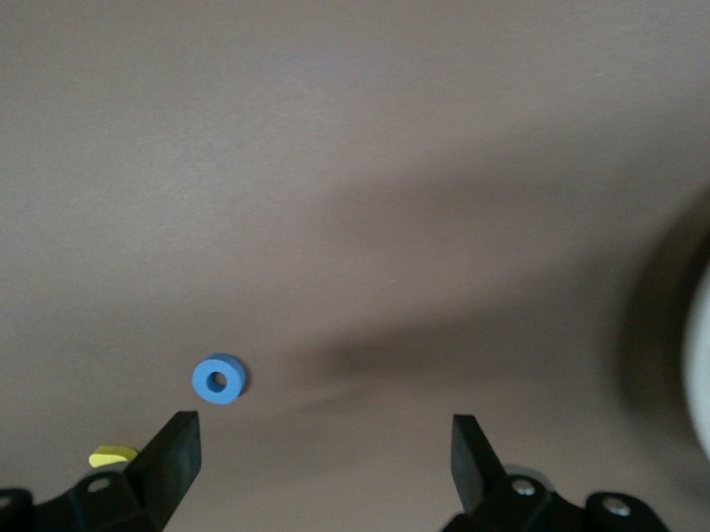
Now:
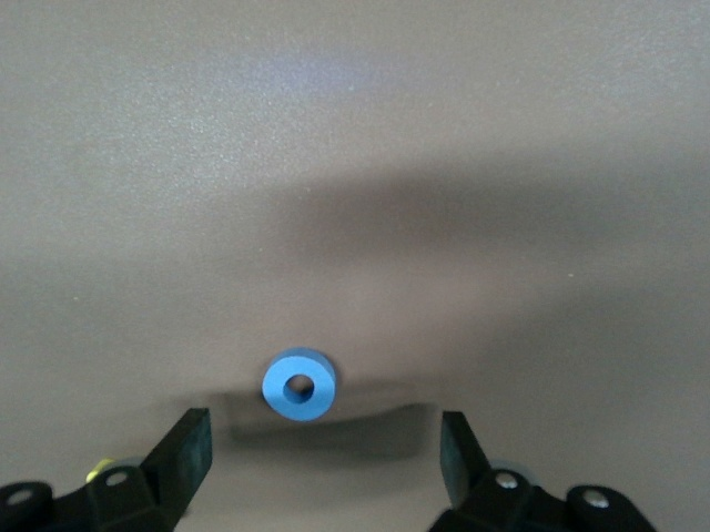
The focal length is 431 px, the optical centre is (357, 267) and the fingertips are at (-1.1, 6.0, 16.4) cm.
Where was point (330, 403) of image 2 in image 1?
[240, 391]
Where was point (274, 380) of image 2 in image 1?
[198, 377]
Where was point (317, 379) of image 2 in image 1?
[227, 374]
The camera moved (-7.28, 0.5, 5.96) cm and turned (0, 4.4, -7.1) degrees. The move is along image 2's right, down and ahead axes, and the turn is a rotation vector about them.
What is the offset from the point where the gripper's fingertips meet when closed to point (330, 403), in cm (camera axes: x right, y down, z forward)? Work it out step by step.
Match in image 1: (240, 391)
Lens distortion: small
With the camera's turn undone = (240, 391) rotated by (0, -4.4, 7.1) degrees = (189, 376)
Disparity in x = 189 − 330 = -141 px
Pixels from centre = 189 − 357 = -168 px
Depth = (focal length × move right − pixels from centre × move ahead) ÷ disparity = (431 × (-7.28) − (-168) × 5.96) ÷ (-141) = (-3137.68 − (-1001.28)) ÷ (-141) = -2136.4 ÷ (-141) = 15.2 cm
Right of the camera = (x − centre x) × depth ÷ focal length = (330 − 357) × 15.2 ÷ 431 = -1.0 cm
Down from the camera = (y − centre y) × depth ÷ focal length = (403 − 267) × 15.2 ÷ 431 = 4.8 cm
Offset = (right, down, depth) − fingertips = (-1.0, 4.8, 15.2) − (-1.1, 6.0, 16.4) = (0.1, -1.2, -1.2) cm
Between the fingers? maybe
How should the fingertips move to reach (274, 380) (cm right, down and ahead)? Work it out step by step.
Match in image 1: (198, 377)
Lens distortion: small
With the camera's turn undone = (198, 377) rotated by (0, -4.4, 7.1) degrees = (146, 357)
Disparity in x = 146 − 274 = -128 px
Pixels from centre = 146 − 357 = -211 px
Depth = (focal length × move right − pixels from centre × move ahead) ÷ disparity = (431 × (-7.28) − (-211) × 5.96) ÷ (-128) = (-3137.68 − (-1257.56)) ÷ (-128) = -1880.12 ÷ (-128) = 14.7 cm
Right of the camera = (x − centre x) × depth ÷ focal length = (274 − 357) × 14.7 ÷ 431 = -2.8 cm
Down from the camera = (y − centre y) × depth ÷ focal length = (380 − 267) × 14.7 ÷ 431 = 3.9 cm
Offset = (right, down, depth) − fingertips = (-2.8, 3.9, 14.7) − (-1.1, 6.0, 16.4) = (-1.7, -2.1, -1.7) cm
Between the fingers? no
